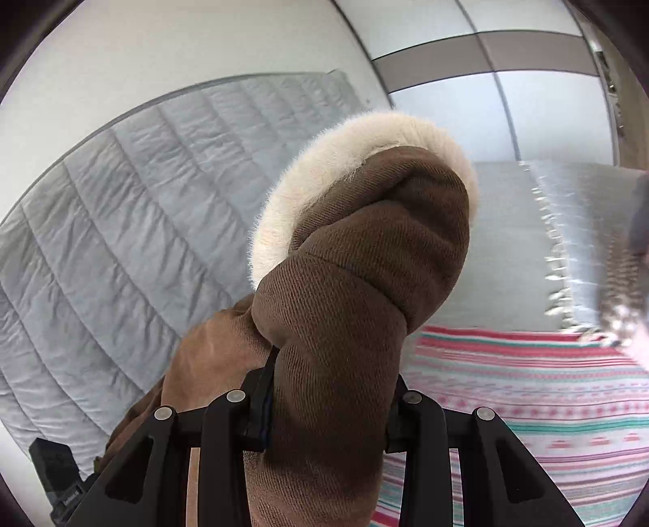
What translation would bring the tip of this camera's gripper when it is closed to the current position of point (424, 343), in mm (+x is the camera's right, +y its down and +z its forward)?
(162, 67, 253)

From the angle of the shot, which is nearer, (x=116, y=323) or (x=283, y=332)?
(x=283, y=332)

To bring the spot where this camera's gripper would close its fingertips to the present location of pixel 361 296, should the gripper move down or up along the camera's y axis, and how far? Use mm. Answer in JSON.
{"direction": "up", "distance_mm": 31}

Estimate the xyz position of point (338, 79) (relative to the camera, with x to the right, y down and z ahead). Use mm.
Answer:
(65, -966, 924)

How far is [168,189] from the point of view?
449 millimetres

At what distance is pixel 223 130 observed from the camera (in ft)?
1.778

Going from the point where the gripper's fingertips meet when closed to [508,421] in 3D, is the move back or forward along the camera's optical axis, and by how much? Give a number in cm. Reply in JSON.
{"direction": "forward", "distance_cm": 9.1}

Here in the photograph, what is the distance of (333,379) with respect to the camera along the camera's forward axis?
73 millimetres

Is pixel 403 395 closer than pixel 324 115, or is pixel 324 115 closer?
pixel 403 395

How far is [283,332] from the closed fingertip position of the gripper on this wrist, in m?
0.048

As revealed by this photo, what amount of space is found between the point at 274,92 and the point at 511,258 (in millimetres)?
849

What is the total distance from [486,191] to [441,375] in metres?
0.652

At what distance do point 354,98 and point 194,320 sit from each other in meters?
1.181

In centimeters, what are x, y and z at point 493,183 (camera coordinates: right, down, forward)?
(58.3, -33.4, 68.1)

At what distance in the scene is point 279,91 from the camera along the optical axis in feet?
2.219

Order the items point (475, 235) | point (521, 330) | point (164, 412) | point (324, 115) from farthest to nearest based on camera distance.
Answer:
point (324, 115)
point (475, 235)
point (521, 330)
point (164, 412)

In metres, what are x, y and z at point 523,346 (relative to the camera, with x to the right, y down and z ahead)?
(0.302, 0.101, 0.285)

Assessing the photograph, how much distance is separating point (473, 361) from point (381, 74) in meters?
1.801

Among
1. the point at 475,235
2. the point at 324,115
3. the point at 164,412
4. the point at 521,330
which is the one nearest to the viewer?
the point at 164,412

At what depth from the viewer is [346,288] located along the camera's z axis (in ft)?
0.272

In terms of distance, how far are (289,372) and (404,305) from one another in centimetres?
4.7

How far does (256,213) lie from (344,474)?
24.33 inches

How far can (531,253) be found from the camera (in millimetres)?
400

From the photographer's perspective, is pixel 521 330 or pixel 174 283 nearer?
pixel 521 330

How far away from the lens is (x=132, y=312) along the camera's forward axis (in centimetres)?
39.1

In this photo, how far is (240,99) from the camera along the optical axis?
574mm

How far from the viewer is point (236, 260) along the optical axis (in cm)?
56.5
